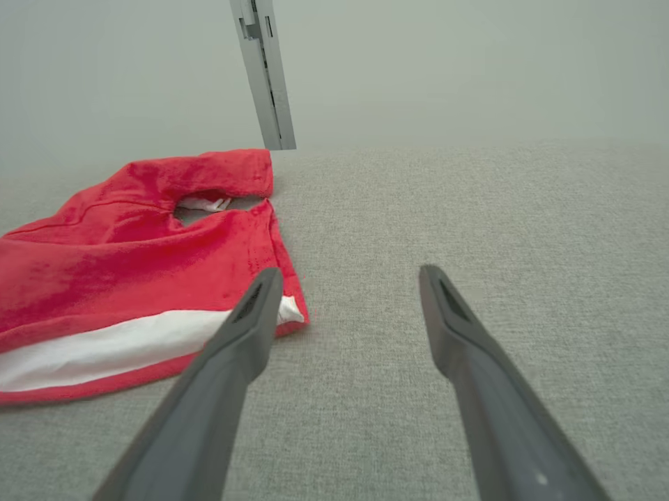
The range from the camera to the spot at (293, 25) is 648 millimetres.
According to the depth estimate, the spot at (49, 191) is 412 millimetres from the camera.
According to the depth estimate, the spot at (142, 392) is 187 millimetres from the camera.
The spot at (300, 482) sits 150 millimetres from the camera.
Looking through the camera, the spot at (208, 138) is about 801 millimetres away.
